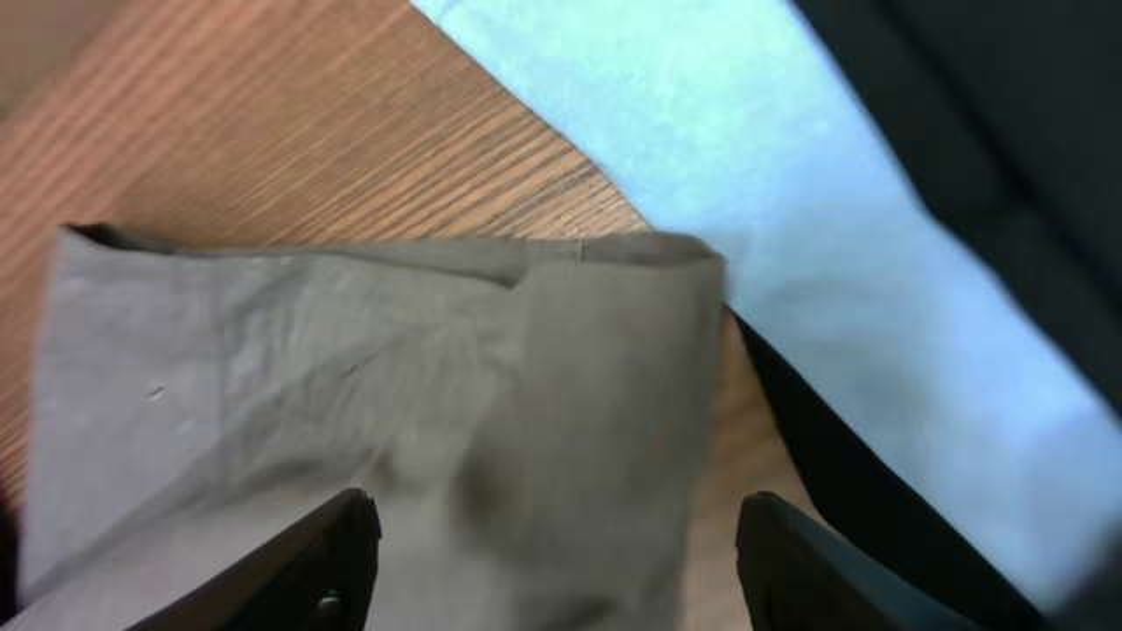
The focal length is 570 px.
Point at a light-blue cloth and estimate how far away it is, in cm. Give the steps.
Location: (691, 88)
Edge pixels: (732, 306), (887, 148)
Size in pixels = √((887 - 732)² + (306 - 148)²) = 221 px
Physical size ≈ 5.7 cm
Distance = focal length · physical size / size in pixels = 570 · 5.7 / 221 = 14.7 cm
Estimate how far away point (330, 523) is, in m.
0.078
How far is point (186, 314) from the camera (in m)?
0.224
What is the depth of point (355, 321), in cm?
20.0
